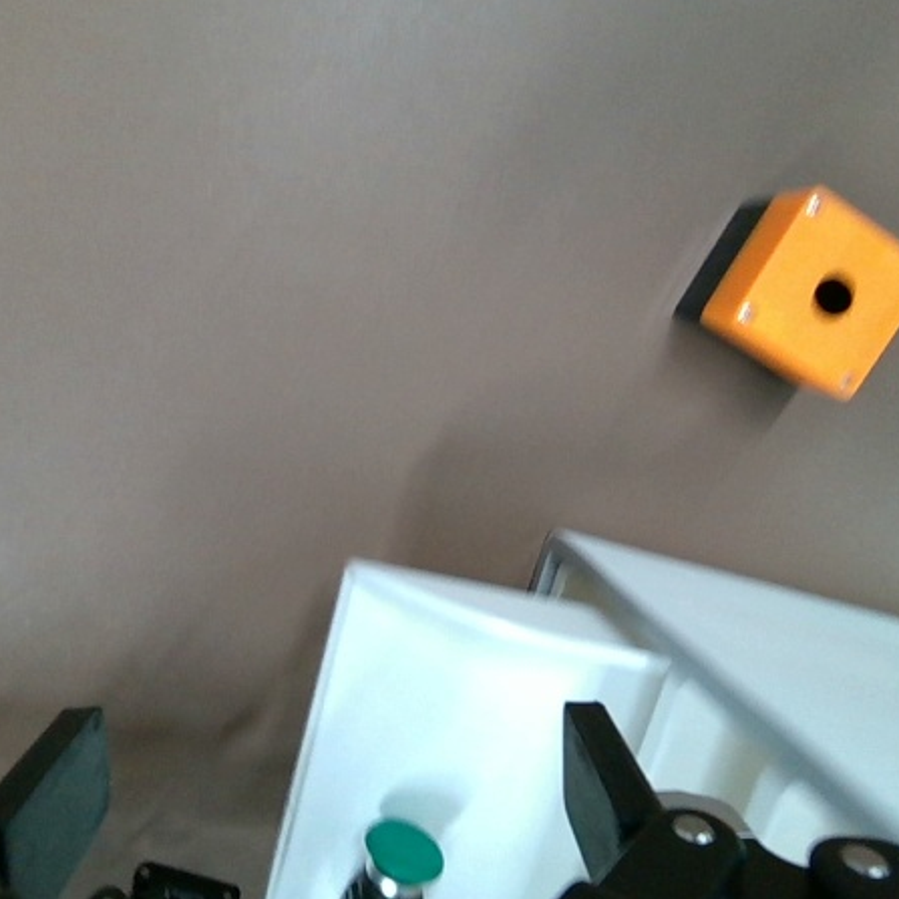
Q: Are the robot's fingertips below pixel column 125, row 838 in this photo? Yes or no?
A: No.
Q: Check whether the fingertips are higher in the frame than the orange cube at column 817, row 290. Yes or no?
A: No.
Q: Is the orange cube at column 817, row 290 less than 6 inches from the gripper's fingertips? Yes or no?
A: No.
